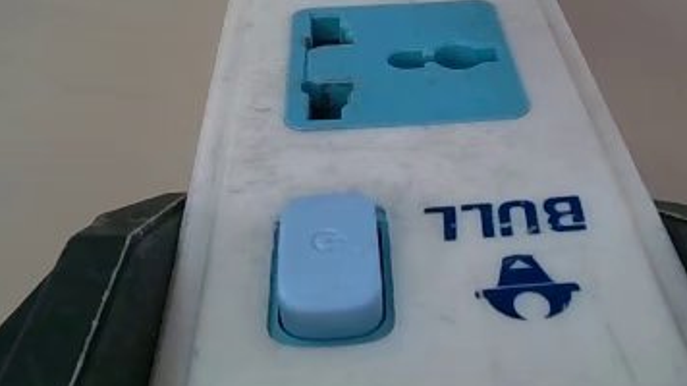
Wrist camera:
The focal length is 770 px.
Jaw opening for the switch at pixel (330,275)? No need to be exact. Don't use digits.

Ten millimetres.

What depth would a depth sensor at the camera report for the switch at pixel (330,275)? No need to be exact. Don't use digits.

Seventy-four millimetres.

